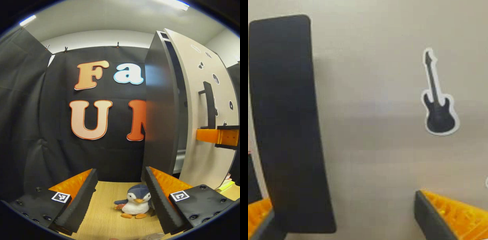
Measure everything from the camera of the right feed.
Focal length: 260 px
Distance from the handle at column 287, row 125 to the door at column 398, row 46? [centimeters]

9.6

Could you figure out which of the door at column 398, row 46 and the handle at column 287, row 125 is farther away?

door

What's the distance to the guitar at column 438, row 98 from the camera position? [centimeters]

16.8

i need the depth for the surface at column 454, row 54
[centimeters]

16.7

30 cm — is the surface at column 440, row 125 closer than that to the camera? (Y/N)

Y

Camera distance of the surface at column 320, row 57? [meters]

0.160

